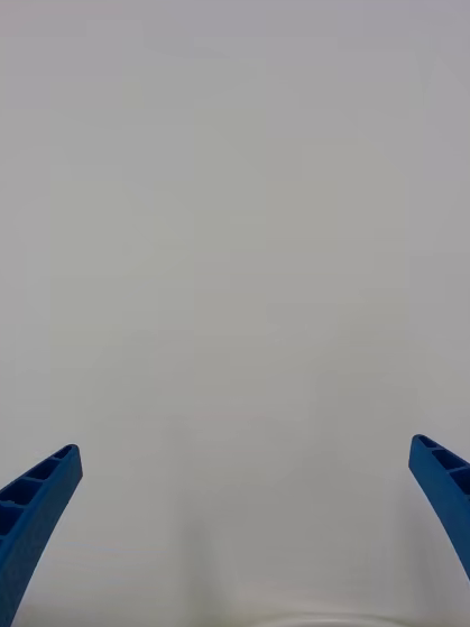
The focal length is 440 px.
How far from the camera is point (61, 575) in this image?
24.5 centimetres

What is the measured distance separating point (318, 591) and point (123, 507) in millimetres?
109

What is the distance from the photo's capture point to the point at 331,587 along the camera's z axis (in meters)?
0.212

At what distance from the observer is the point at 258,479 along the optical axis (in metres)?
0.218

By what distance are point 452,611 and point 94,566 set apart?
0.185 meters

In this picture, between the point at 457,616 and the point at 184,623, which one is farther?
the point at 184,623

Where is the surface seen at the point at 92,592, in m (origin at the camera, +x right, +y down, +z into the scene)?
(-0.080, 0.158, 0.244)

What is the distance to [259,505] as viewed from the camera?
0.219 meters

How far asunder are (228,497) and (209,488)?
1.1 cm

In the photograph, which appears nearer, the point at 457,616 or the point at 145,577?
the point at 457,616

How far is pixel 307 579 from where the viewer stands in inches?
8.46

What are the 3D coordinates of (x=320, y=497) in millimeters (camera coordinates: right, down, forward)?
(42, 91, 212)

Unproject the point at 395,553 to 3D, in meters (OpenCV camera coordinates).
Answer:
(0.077, 0.116, 0.206)

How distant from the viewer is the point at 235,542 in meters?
0.222

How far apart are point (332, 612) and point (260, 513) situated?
2.42 inches

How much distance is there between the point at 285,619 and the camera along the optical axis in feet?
0.714

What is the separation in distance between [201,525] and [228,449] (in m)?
0.044

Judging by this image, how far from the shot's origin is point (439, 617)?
201 millimetres

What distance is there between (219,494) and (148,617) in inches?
3.50

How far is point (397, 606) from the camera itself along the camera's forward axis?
20.6cm
